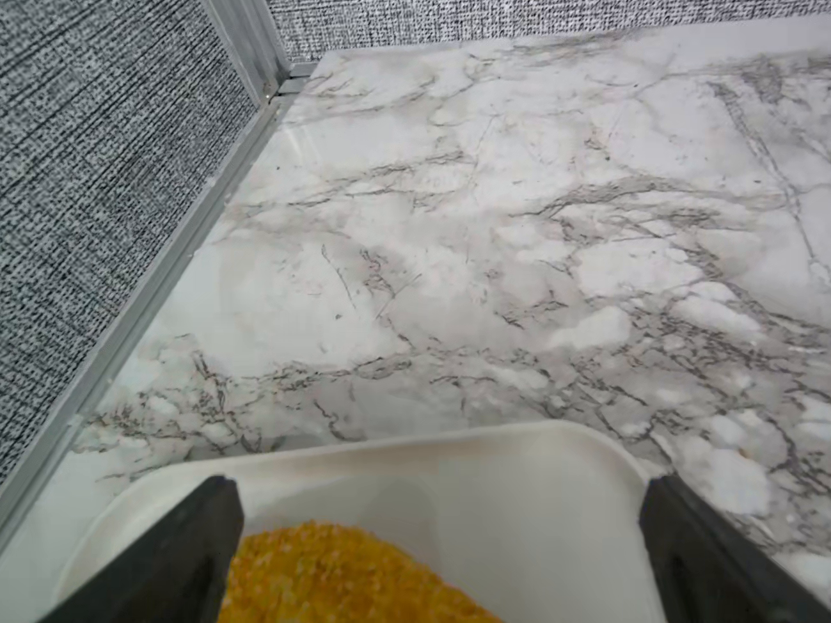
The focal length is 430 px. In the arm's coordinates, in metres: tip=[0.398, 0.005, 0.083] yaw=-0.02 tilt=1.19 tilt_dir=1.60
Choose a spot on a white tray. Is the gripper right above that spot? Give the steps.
White tray: at (510, 505)
Going straight down, the gripper lands at: (460, 553)
Error right in the picture ≈ 0.019 m
Error up in the picture ≈ 0.013 m
Picture right, in the arm's axes = (cos(yaw), sin(yaw)) = (cos(-0.02), sin(-0.02)) = (1.000, -0.020)
Picture up, in the arm's axes = (-sin(yaw), cos(yaw)) = (0.020, 1.000)
Move = error right × picture right + error up × picture up = 0.019 × (1.000, -0.020) + 0.013 × (0.020, 1.000) = (0.019, 0.013) m
Goal = tip + move = (0.398, 0.005) + (0.019, 0.013) = (0.417, 0.018) m
Distance to move = √(0.019² + 0.013²) = 0.023 m
Lined up (within 0.02 m)? 0.023 ≥ 0.02, so no
